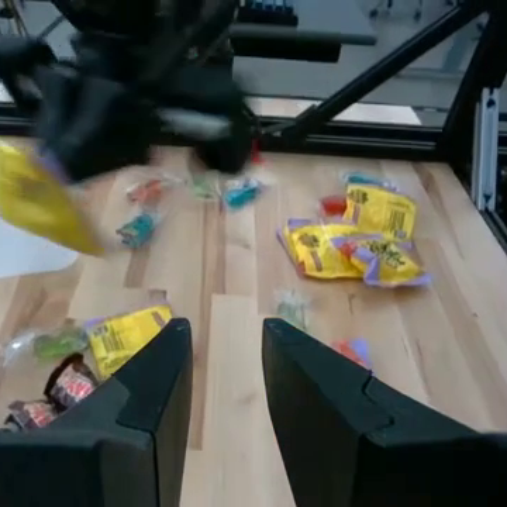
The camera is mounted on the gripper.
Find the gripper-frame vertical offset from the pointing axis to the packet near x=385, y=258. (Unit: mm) down by 99 mm
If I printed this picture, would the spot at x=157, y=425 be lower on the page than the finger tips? yes
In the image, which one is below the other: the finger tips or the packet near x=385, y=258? the finger tips
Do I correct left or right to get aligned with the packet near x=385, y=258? right
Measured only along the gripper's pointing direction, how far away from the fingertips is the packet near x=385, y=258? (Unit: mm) around 328 mm
